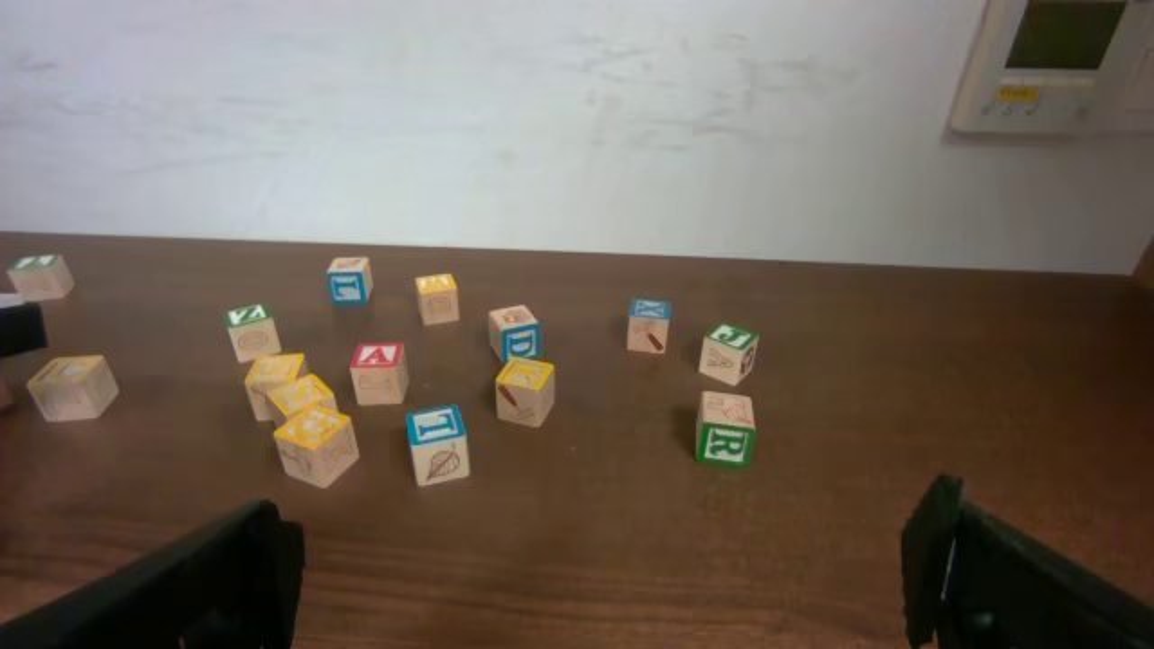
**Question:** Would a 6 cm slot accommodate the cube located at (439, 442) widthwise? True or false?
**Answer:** true

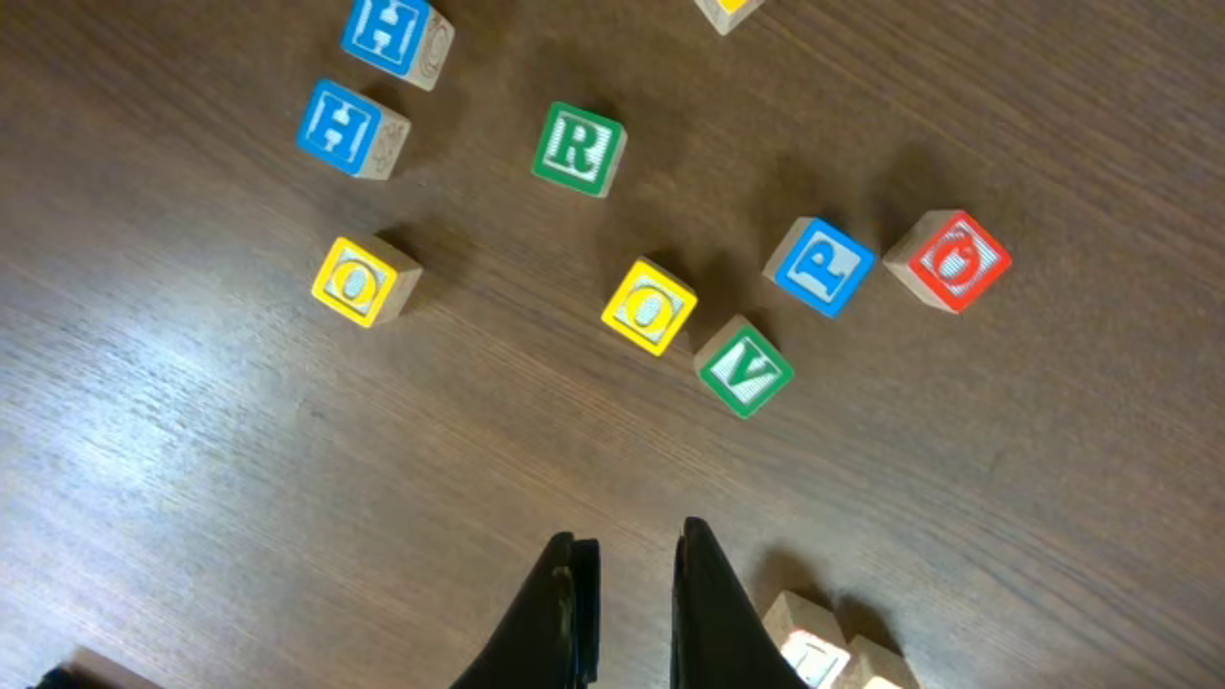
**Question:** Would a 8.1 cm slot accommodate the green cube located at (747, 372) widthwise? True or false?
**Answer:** true

